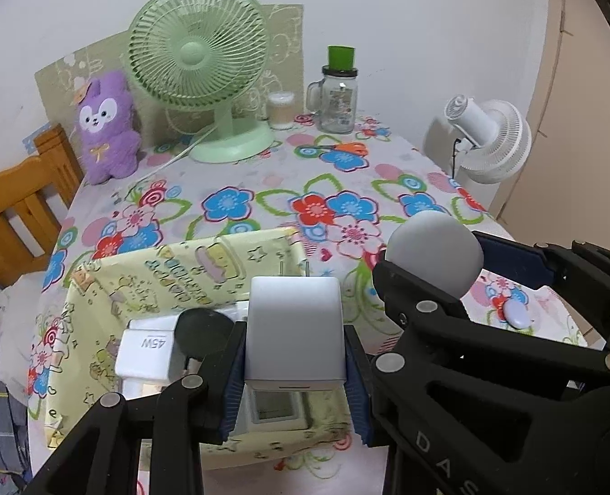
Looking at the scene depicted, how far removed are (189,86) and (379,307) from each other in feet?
1.250

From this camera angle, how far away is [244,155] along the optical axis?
0.472 metres

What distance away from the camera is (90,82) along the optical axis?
35.6 centimetres

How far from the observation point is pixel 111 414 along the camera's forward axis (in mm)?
50

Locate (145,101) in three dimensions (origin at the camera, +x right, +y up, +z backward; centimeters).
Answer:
(-33.5, 31.8, -46.3)

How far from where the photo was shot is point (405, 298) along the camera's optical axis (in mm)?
99

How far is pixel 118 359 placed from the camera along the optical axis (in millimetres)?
182

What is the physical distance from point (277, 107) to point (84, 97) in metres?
0.406

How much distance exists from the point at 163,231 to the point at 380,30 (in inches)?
26.46

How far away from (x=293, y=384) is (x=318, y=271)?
21.5 centimetres

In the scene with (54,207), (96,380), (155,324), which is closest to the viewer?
(96,380)

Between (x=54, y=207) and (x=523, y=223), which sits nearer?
(x=54, y=207)

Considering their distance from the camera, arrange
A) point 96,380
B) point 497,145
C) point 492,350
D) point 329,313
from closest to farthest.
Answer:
point 492,350 → point 329,313 → point 96,380 → point 497,145

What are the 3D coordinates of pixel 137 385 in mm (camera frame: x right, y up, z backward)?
(-151, -126, -198)

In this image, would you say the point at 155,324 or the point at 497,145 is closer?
the point at 155,324

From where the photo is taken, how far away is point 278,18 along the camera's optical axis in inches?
17.44

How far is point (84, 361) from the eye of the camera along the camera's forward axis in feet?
0.499

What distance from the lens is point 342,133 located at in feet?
1.801

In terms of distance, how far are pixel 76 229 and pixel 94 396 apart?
1.112 ft

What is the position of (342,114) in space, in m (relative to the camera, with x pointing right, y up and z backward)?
(0.078, 0.269, -0.515)

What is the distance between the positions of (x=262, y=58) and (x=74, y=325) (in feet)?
1.309

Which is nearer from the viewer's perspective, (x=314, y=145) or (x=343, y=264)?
(x=343, y=264)

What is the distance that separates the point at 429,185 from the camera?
0.432 meters
